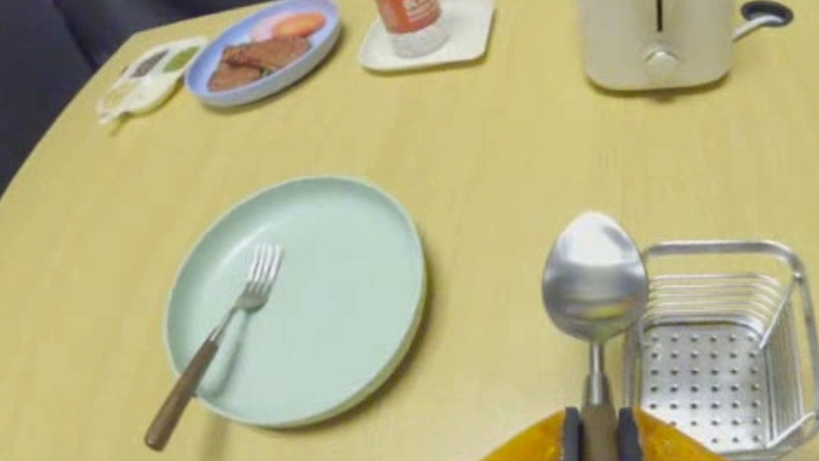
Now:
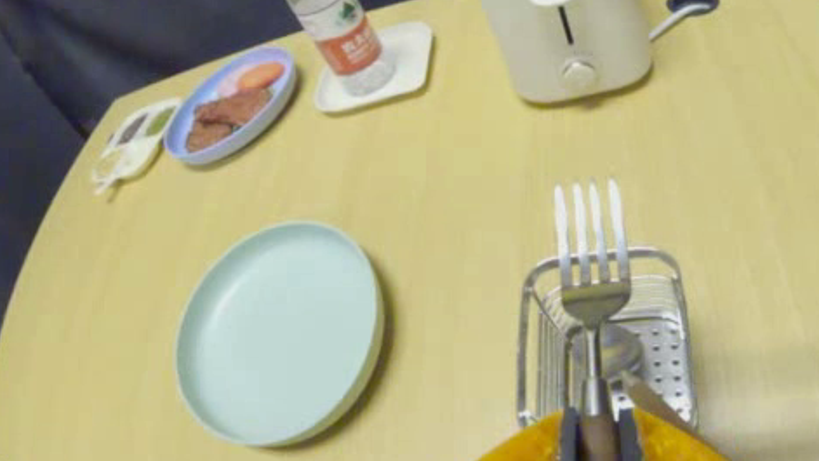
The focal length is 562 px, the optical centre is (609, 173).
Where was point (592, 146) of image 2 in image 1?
[661, 140]
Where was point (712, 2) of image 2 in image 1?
[785, 16]
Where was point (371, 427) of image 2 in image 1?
[395, 413]
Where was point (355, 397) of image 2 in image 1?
[384, 378]
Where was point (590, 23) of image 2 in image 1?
[685, 12]
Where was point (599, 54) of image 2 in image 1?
[685, 46]
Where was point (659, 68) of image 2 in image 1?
[736, 71]
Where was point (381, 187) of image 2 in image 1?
[427, 154]
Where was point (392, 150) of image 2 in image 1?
[442, 118]
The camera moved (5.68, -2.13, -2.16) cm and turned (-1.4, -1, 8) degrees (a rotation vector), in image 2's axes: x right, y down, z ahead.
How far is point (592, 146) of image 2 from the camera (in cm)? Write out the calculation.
Same point in image 1: (661, 140)
Lens distortion: small
Corrected for the turn = (661, 140) rotated by (1.4, 1, -8) degrees = (665, 119)
Disparity in x = 665 − 592 = 73 px
Pixels from centre = 665 − 609 = 56 px
Depth = (focal length × move right − pixels from centre × move ahead) ÷ disparity = (562 × 5.68 − 56 × (-2.16)) ÷ 73 = (3192.16 − (-120.96)) ÷ 73 = 3313.12 ÷ 73 = 45.4 cm
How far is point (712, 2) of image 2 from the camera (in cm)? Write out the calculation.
Same point in image 1: (785, 16)
Lens distortion: too large to triangulate
Depth ≈ 55.9 cm
